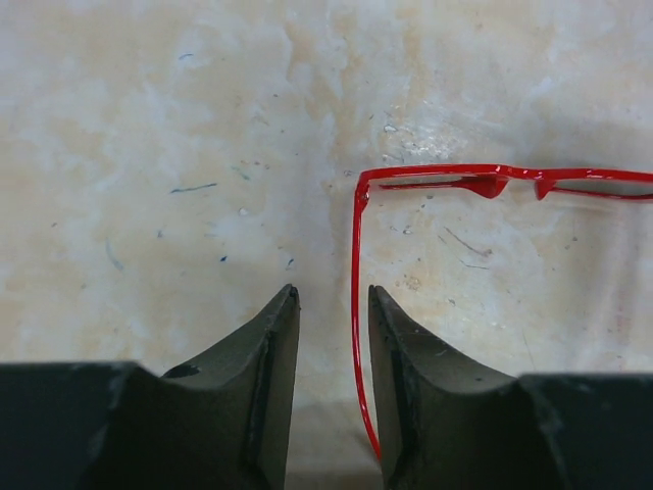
### Tell me the distance from the viewpoint to the surface at (371,200). Answer in centimeters. Use a full sentence.
The camera's distance to the surface at (371,200) comes out to 20.0 centimeters.

### Guess how far the surface at (235,276) is from the lens. Answer in centimeters. Use a full sentence.
In camera coordinates, the surface at (235,276) has a depth of 20.4 centimeters.

### distance camera the surface at (57,176)
Answer in centimeters. Use a full sentence.
The z-distance from the camera to the surface at (57,176) is 20.4 centimeters.

### the depth at the surface at (346,466) in centimeters? Use a full sentence.
Looking through the camera, the surface at (346,466) is about 20.9 centimeters away.

